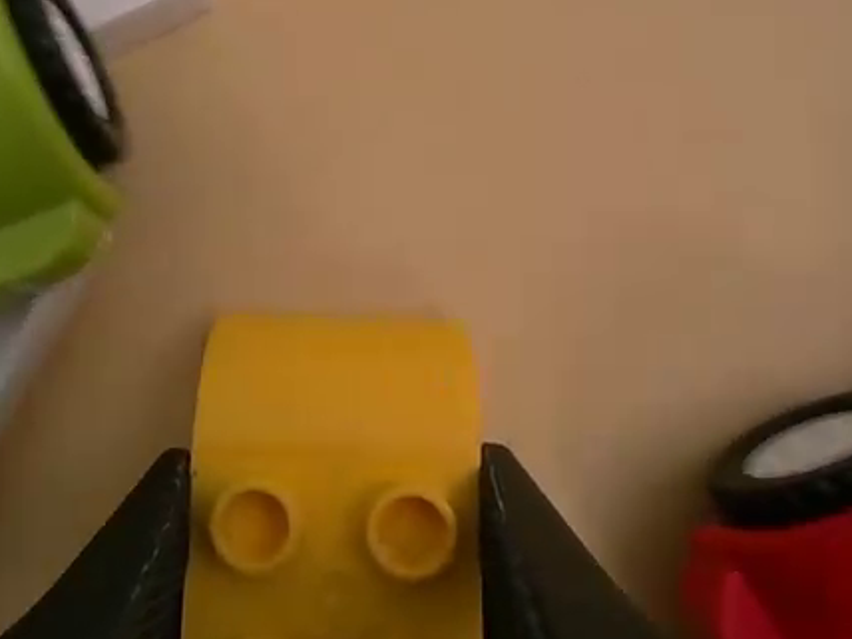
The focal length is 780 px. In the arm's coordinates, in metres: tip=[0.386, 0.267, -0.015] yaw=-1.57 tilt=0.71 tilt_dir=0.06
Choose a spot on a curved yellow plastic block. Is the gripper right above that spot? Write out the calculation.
Curved yellow plastic block: at (333, 454)
Spot straight below the gripper: (317, 496)
Gap right in the picture ≈ 0.002 m
Gap up in the picture ≈ 0.005 m
Picture right, in the arm's axes = (cos(yaw), sin(yaw)) = (cos(-1.57), sin(-1.57)) = (0.001, -1.000)
Picture up, in the arm's axes = (-sin(yaw), cos(yaw)) = (1.000, 0.001)
Move = gap right × picture right + gap up × picture up = 0.002 × (0.001, -1.000) + 0.005 × (1.000, 0.001) = (0.005, -0.002) m
Goal = tip + move = (0.386, 0.267) + (0.005, -0.002) = (0.391, 0.265) m
Distance to move = √(0.005² + (-0.002)²) = 0.005 m
Lined up (within 0.02 m)? 0.005 < 0.02, so yes
